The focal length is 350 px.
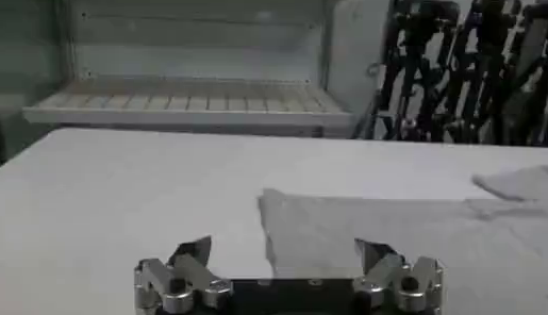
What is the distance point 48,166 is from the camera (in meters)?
0.498

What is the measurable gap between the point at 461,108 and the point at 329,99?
1.583ft

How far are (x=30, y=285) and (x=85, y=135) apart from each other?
1.206 feet

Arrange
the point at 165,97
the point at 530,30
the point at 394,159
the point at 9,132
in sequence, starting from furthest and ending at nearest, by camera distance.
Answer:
the point at 530,30, the point at 165,97, the point at 9,132, the point at 394,159

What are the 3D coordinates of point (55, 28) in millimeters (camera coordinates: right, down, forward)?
(-728, -431, 1141)

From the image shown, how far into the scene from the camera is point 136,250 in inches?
13.83

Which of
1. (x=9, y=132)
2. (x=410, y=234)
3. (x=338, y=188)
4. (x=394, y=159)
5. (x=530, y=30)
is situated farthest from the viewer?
(x=530, y=30)

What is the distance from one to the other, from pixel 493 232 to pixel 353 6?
32.71 inches

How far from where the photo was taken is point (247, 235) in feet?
1.279

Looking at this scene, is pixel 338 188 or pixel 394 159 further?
pixel 394 159

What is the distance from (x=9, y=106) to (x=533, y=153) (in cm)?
121.0

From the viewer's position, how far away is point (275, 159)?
0.580 meters

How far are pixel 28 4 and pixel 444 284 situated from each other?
1224mm

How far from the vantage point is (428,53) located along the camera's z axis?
3.782ft

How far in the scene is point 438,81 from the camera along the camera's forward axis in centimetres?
107.5

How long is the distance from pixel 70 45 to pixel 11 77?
0.344 m

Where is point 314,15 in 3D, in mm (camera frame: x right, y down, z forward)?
(146, -516, 1286)

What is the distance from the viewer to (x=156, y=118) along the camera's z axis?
0.965 metres

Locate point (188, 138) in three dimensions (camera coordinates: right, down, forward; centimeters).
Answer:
(-15.5, -3.4, 63.5)

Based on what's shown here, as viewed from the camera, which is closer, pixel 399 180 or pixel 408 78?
pixel 399 180

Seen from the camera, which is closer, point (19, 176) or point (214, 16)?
point (19, 176)

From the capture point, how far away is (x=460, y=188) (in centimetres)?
53.3

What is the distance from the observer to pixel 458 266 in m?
0.369
